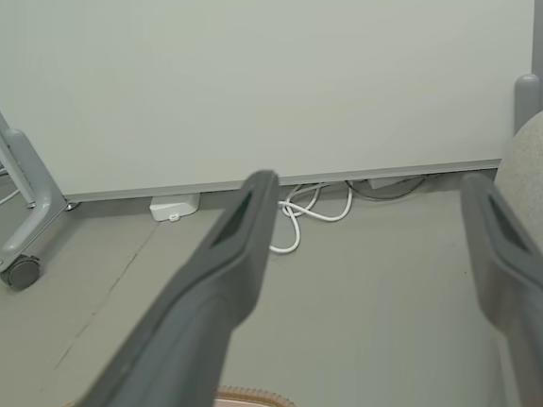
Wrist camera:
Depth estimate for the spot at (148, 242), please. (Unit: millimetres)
996 millimetres

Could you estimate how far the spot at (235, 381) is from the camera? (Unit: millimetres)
689 millimetres

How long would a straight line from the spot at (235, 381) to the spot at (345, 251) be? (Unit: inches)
10.7 inches

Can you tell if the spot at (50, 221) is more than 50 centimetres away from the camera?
Yes

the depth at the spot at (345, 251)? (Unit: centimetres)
82.2 centimetres

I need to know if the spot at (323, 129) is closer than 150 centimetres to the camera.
Yes

